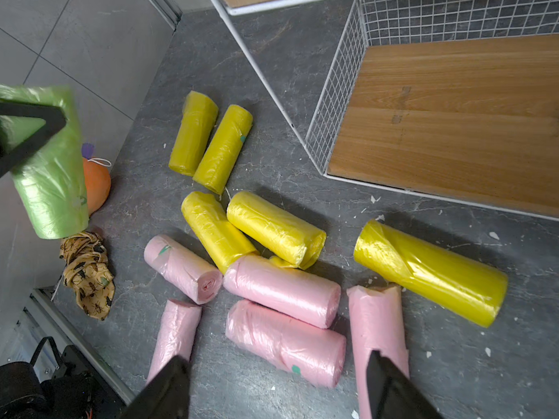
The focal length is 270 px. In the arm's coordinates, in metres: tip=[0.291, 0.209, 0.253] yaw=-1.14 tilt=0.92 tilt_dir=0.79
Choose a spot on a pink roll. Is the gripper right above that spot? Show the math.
Pink roll: pixel (304, 349)
Where the gripper would land: (378, 341)
Error right in the picture ≈ -0.070 m
Error up in the picture ≈ -0.008 m
Picture right, in the arm's axes = (cos(yaw), sin(yaw)) = (cos(-1.14), sin(-1.14)) = (0.418, -0.909)
Picture up, in the arm's axes = (-sin(yaw), cos(yaw)) = (0.909, 0.418)
Move = error right × picture right + error up × picture up = -0.070 × (0.418, -0.909) + (-0.008) × (0.909, 0.418) = (-0.037, 0.060) m
Goal = tip + move = (0.291, 0.209) + (-0.037, 0.060) = (0.254, 0.269) m
Distance to move = √((-0.037)² + 0.060²) = 0.070 m
Lined up (within 0.02 m)? 0.070 ≥ 0.02, so no
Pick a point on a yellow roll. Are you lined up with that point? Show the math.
Yellow roll: pixel (462, 284)
Where the gripper would land: (378, 341)
Error right in the picture ≈ 0.084 m
Error up in the picture ≈ 0.046 m
Picture right, in the arm's axes = (cos(yaw), sin(yaw)) = (cos(-1.14), sin(-1.14)) = (0.418, -0.909)
Picture up, in the arm's axes = (-sin(yaw), cos(yaw)) = (0.909, 0.418)
Move = error right × picture right + error up × picture up = 0.084 × (0.418, -0.909) + 0.046 × (0.909, 0.418) = (0.077, -0.057) m
Goal = tip + move = (0.291, 0.209) + (0.077, -0.057) = (0.368, 0.152) m
Distance to move = √(0.077² + (-0.057)²) = 0.096 m
Lined up (within 0.02 m)? 0.096 ≥ 0.02, so no
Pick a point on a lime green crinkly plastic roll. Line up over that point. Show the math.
Lime green crinkly plastic roll: pixel (48, 177)
Where the gripper would land: (378, 341)
Error right in the picture ≈ -0.256 m
Error up in the picture ≈ 0.134 m
Picture right, in the arm's axes = (cos(yaw), sin(yaw)) = (cos(-1.14), sin(-1.14)) = (0.418, -0.909)
Picture up, in the arm's axes = (-sin(yaw), cos(yaw)) = (0.909, 0.418)
Move = error right × picture right + error up × picture up = -0.256 × (0.418, -0.909) + 0.134 × (0.909, 0.418) = (0.015, 0.289) m
Goal = tip + move = (0.291, 0.209) + (0.015, 0.289) = (0.306, 0.498) m
Distance to move = √(0.015² + 0.289²) = 0.289 m
Lined up already (within 0.02 m)? 0.289 ≥ 0.02, so no
